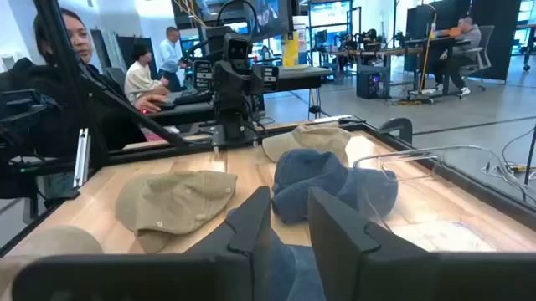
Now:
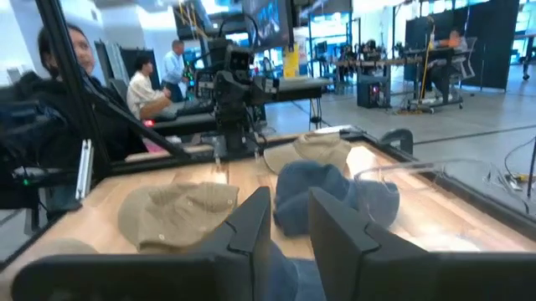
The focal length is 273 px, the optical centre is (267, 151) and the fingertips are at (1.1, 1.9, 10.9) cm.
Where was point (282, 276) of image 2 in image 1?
[281, 261]
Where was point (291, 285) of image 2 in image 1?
[289, 272]
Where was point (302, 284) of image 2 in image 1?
[300, 270]
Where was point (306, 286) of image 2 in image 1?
[303, 272]
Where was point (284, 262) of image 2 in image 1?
[282, 249]
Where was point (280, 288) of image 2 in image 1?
[279, 275]
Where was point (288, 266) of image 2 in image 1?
[286, 253]
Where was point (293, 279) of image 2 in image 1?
[291, 266]
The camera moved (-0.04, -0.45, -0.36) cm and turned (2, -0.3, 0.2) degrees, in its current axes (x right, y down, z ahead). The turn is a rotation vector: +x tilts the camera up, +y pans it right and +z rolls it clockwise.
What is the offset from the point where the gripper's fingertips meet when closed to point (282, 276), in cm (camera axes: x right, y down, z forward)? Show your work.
In image 1: (281, 261)
Lens distortion: small
Corrected for the turn = (281, 261) rotated by (-2, 0.3, -0.2) degrees = (283, 272)
Disparity in y = 272 - 276 = -4 px, too small to triangulate
Depth ≈ 26.9 cm
Right of the camera = (x - centre x) * depth / focal length = (282 - 267) * 26.9 / 273 = 1.5 cm
Down from the camera = (y - centre y) * depth / focal length = (276 - 151) * 26.9 / 273 = 12.3 cm
From the fingertips = (right, down, depth) - fingertips = (1.5, 12.3, 26.9) - (1.1, 1.9, 10.9) = (0.4, 10.4, 16.0) cm
If I closed now, would that point be between the fingertips? no
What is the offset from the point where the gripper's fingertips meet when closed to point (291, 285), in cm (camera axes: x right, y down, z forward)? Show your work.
In image 1: (289, 272)
Lens distortion: small
Corrected for the turn = (289, 272) rotated by (-2, 0.3, -0.2) degrees = (291, 284)
Disparity in y = 284 - 285 = -1 px, too small to triangulate
Depth ≈ 27.0 cm
Right of the camera = (x - centre x) * depth / focal length = (291 - 267) * 27.0 / 273 = 2.4 cm
Down from the camera = (y - centre y) * depth / focal length = (285 - 151) * 27.0 / 273 = 13.3 cm
From the fingertips = (right, down, depth) - fingertips = (2.4, 13.3, 27.0) - (1.1, 1.9, 10.9) = (1.3, 11.4, 16.1) cm
If I closed now, would that point be between the fingertips? no
